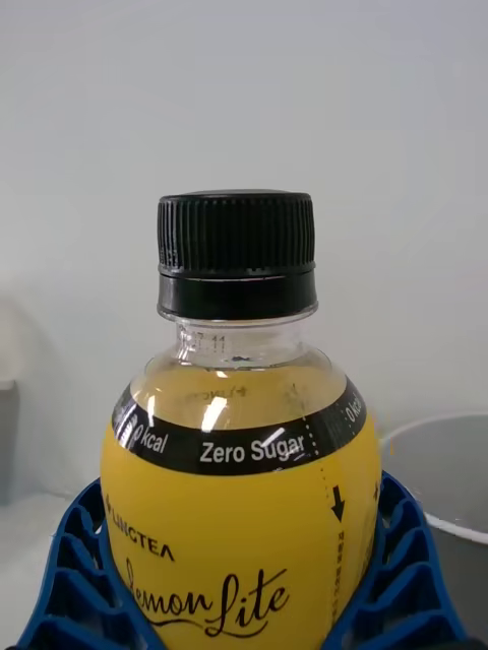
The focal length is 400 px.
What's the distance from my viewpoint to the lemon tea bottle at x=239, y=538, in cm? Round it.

8 centimetres.

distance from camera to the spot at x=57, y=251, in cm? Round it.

69 centimetres.

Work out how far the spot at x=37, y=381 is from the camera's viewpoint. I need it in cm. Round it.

81 centimetres.

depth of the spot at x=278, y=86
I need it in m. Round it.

0.42 metres.

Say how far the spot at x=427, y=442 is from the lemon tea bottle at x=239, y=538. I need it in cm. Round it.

36 centimetres.

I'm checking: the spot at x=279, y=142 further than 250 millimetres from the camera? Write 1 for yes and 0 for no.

1

